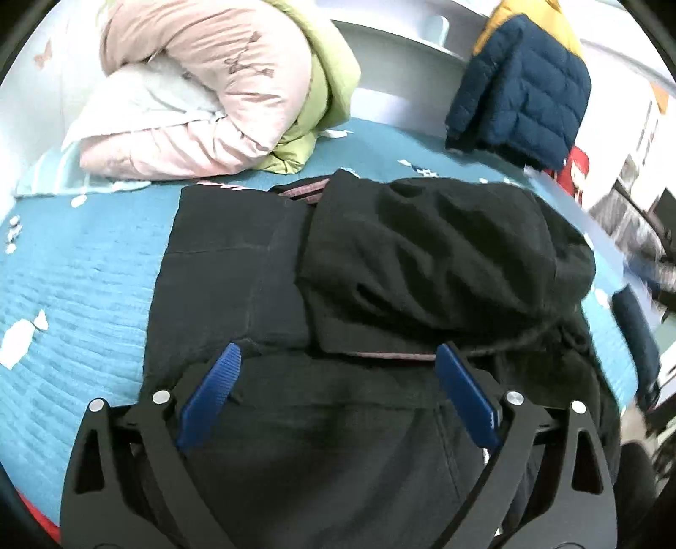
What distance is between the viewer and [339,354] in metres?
0.199

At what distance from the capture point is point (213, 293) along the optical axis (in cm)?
19.9

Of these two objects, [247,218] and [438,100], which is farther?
[438,100]

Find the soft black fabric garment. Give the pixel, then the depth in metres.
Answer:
(262, 270), 0.224 metres

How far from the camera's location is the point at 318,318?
203 mm

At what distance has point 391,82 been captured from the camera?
0.816 metres

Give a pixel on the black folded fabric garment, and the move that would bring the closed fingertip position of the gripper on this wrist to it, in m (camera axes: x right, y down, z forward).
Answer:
(380, 262), offset (0.031, -0.042, 0.058)

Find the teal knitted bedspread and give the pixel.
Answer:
[85,270]

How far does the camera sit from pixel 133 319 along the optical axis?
0.217 m

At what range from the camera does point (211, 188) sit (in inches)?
10.81

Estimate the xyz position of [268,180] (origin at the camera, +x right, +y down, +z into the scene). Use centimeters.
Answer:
(-12.9, -17.0, 44.7)

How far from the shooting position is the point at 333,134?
0.691m

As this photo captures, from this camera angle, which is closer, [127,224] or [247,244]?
[247,244]

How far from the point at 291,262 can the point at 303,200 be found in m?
0.099

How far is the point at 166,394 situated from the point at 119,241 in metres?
0.352

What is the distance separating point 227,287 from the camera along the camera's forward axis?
0.206 m

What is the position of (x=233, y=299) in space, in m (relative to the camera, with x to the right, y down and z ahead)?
(-0.086, 0.022, 0.200)

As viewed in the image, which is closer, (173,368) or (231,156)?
(173,368)

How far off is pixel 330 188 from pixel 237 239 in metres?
0.105

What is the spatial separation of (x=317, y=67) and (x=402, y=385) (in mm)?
552
